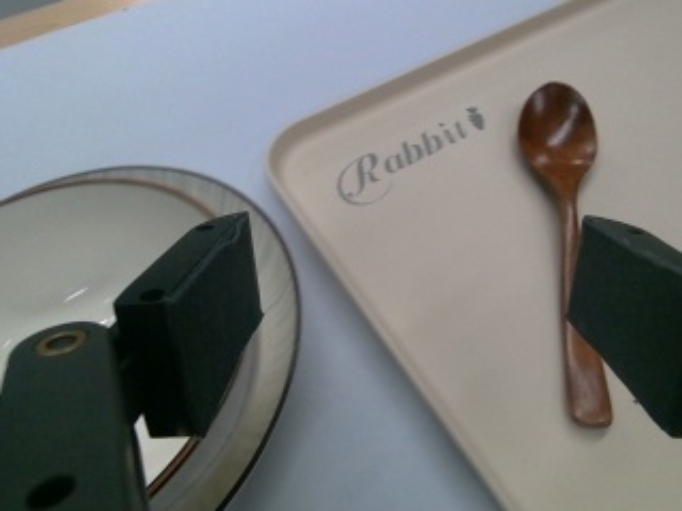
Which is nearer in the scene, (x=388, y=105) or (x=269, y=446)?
(x=269, y=446)

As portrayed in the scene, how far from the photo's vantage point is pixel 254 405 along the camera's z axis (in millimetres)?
151

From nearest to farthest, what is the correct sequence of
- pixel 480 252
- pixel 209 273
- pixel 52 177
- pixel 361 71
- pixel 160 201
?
pixel 209 273
pixel 160 201
pixel 480 252
pixel 52 177
pixel 361 71

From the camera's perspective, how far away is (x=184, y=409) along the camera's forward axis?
0.262 ft

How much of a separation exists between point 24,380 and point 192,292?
0.03 m

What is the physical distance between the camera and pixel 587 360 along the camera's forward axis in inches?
7.02

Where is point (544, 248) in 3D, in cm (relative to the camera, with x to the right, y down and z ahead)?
(9.7, -0.4, 21.3)

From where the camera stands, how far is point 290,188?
0.826 ft

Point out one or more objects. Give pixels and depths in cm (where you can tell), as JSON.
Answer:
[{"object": "tray", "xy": [433, 203], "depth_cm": 23.6}, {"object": "spoon", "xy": [570, 226]}, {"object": "plate", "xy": [284, 279], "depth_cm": 18.3}]

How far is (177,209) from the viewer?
6.31 inches

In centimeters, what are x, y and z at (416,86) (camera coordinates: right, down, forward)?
(4.8, -10.6, 28.7)

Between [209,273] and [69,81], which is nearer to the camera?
[209,273]

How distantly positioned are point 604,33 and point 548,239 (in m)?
0.19

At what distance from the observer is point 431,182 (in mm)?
244

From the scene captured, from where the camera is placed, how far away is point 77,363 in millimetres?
70

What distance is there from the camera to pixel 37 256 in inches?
6.85

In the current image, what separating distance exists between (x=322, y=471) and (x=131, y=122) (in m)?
0.24

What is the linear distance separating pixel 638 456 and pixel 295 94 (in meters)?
0.27
